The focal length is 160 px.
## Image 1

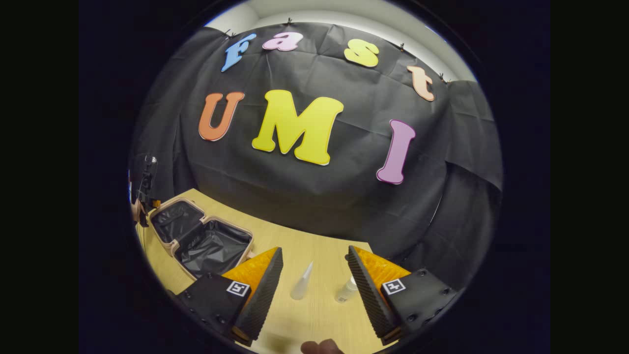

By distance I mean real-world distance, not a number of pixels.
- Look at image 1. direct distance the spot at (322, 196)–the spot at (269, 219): 12.3in.
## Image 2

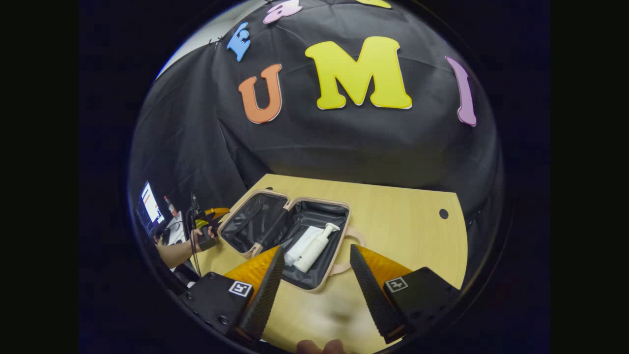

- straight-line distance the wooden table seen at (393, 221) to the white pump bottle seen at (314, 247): 11.3in.
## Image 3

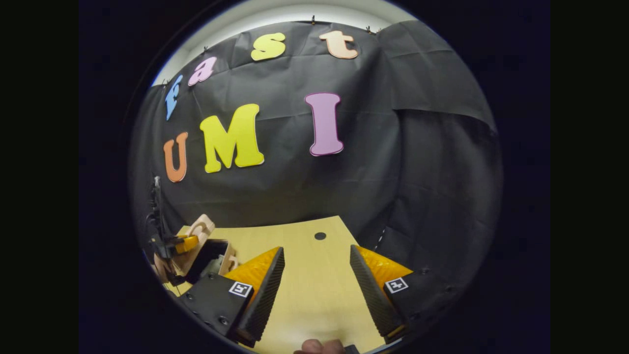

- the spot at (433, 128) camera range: 21.9in.
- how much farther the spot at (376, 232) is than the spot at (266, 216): 7.1in.
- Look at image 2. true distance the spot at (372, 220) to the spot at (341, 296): 12.2in.
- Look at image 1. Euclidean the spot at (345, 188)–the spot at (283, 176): 11.0in.
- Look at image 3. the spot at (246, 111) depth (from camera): 23.6in.
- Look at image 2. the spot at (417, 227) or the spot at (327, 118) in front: The spot at (417, 227).
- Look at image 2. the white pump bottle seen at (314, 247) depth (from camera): 17.4in.
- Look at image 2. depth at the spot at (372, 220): 20.8in.
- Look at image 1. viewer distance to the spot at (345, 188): 27.7in.
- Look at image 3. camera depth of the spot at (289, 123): 25.7in.
